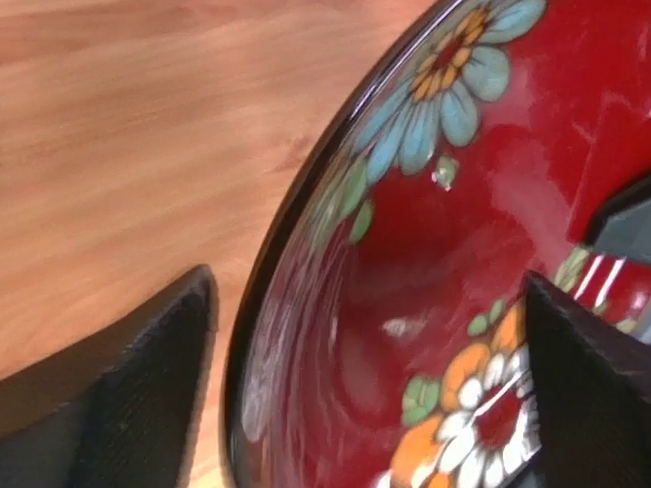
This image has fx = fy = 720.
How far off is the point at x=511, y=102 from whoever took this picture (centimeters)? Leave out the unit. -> 14.9
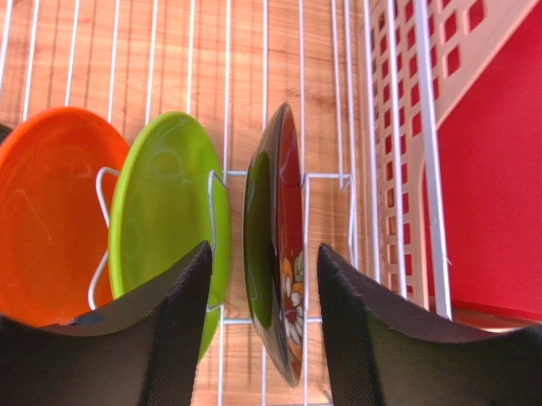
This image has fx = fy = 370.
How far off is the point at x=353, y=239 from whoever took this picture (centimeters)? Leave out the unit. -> 30.5
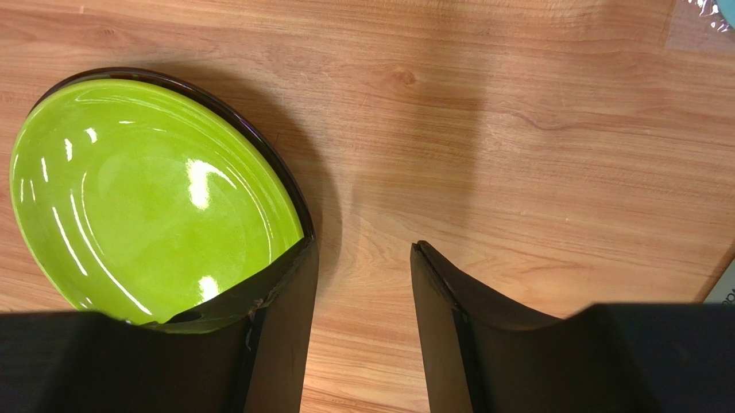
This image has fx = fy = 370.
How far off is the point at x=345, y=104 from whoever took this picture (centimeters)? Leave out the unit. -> 15.9
